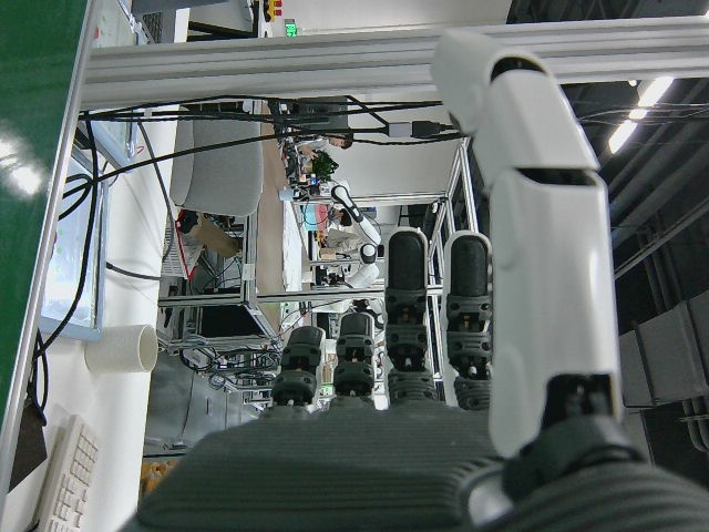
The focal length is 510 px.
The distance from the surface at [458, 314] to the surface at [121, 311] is 928 mm.
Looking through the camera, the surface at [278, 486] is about 89 mm away.
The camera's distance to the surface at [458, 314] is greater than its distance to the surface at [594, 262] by 127 mm.
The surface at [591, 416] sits 80 mm from the camera.
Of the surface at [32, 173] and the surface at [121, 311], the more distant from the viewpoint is the surface at [121, 311].
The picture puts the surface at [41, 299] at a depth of 305 mm.
